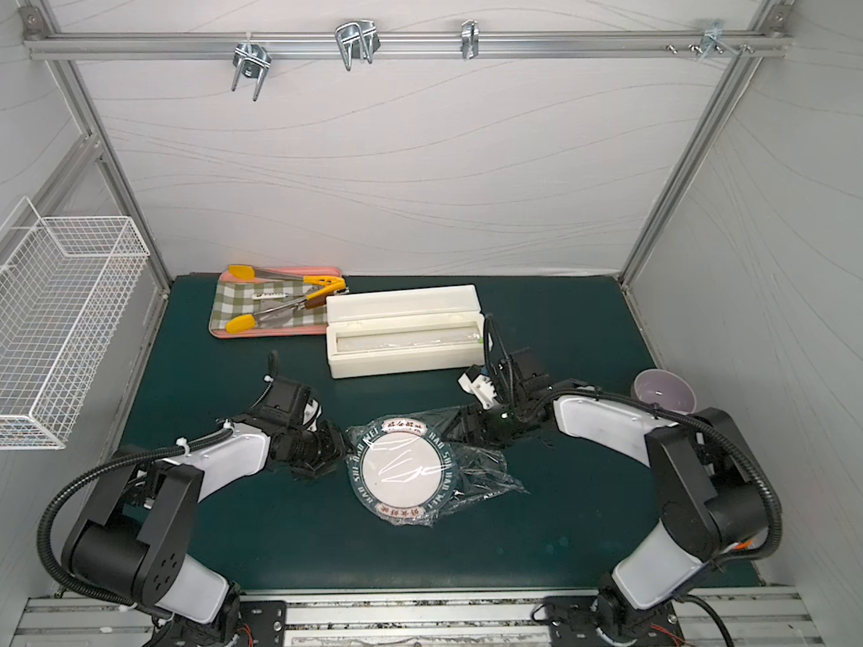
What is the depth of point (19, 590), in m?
0.740
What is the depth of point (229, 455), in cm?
56.4
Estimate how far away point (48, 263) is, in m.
0.781
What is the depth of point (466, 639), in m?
0.733
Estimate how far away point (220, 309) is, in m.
1.146
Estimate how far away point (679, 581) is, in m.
0.571
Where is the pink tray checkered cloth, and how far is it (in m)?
(272, 303), 1.163 m
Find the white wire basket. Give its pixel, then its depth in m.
(5, 362), 0.680 m
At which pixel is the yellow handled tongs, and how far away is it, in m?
(316, 290), 1.164 m
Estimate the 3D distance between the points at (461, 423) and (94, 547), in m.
0.561
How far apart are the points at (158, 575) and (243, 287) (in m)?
0.829
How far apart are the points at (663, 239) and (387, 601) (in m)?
0.985
